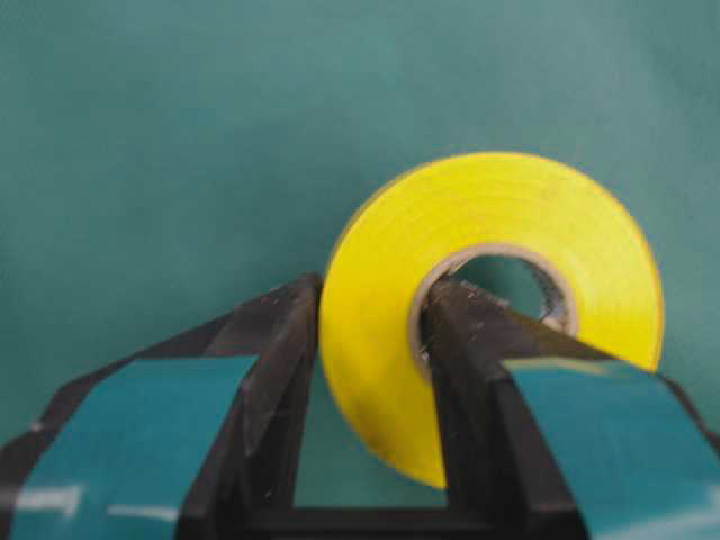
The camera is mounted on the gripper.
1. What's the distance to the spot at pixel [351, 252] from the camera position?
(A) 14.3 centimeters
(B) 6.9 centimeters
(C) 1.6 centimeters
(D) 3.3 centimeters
(A) 14.3 centimeters
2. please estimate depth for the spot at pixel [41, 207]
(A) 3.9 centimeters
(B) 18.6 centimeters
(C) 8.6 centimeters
(B) 18.6 centimeters
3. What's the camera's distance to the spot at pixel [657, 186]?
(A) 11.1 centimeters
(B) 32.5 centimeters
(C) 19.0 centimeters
(C) 19.0 centimeters
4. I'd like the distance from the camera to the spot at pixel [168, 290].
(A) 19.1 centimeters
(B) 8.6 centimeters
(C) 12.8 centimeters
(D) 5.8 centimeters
(A) 19.1 centimeters
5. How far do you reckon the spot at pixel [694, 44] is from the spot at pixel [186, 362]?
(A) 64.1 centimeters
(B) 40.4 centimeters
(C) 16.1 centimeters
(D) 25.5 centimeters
(C) 16.1 centimeters
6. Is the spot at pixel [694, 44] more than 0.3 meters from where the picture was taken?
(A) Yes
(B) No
(B) No
